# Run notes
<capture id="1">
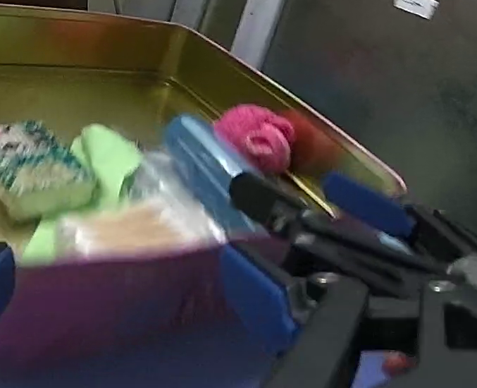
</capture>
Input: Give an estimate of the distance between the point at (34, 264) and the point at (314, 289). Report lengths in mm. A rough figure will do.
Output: 106 mm
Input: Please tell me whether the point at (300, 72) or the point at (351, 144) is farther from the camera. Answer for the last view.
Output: The point at (300, 72)
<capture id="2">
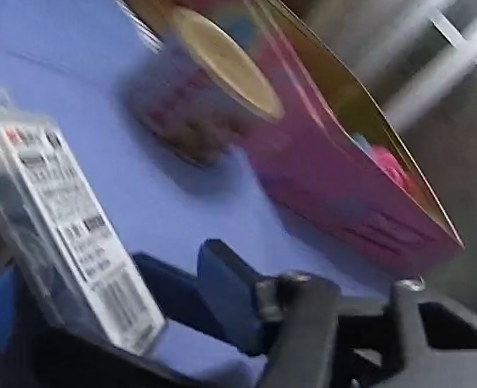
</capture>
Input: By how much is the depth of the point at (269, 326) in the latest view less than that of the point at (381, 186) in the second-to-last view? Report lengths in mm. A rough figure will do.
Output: 254 mm
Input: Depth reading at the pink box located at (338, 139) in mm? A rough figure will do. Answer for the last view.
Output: 341 mm
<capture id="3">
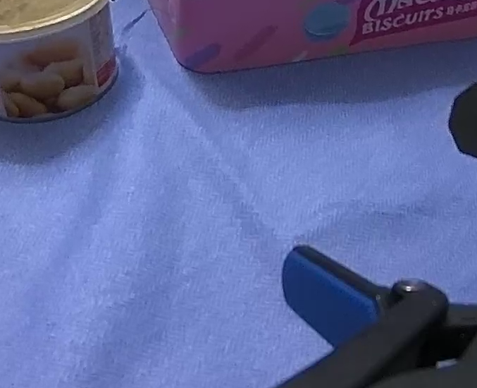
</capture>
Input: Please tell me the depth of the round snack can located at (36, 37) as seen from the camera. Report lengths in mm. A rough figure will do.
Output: 203 mm
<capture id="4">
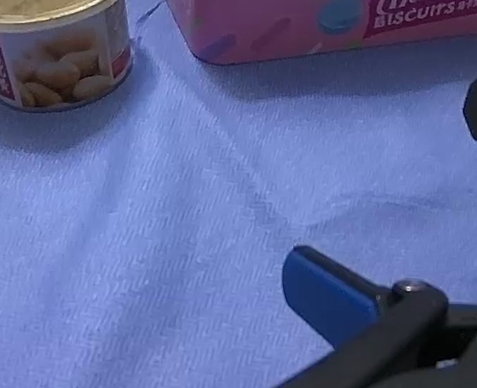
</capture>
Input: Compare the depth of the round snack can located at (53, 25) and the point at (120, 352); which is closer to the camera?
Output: The point at (120, 352)
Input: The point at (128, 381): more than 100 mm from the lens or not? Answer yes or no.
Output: Yes
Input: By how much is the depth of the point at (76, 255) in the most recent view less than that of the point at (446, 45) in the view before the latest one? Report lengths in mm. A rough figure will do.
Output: 120 mm
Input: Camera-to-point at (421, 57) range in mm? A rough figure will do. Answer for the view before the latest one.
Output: 293 mm
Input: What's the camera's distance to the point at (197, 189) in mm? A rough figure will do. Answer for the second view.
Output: 283 mm
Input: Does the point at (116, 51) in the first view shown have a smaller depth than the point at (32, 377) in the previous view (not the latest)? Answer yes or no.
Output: No
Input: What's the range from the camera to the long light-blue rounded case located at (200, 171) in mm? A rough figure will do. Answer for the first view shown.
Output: 349 mm
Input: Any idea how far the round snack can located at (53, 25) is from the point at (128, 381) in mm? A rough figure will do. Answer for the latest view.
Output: 148 mm
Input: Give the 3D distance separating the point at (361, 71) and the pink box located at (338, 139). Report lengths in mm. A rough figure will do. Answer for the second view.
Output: 521 mm
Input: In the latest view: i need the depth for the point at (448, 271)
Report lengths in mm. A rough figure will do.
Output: 197 mm
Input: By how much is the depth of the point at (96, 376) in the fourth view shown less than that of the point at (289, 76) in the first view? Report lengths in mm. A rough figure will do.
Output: 385 mm
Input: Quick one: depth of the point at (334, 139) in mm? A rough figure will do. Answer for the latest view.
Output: 239 mm
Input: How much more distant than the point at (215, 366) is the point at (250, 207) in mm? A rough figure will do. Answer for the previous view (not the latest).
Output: 43 mm
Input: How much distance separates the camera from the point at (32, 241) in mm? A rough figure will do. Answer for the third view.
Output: 189 mm
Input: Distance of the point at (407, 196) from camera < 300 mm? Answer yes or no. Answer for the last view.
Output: Yes
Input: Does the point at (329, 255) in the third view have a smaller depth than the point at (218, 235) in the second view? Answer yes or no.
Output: Yes
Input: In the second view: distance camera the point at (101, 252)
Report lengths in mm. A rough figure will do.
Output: 128 mm
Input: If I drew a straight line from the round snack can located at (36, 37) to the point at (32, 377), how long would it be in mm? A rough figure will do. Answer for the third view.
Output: 139 mm
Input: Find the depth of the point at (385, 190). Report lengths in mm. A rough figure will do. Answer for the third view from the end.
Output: 392 mm
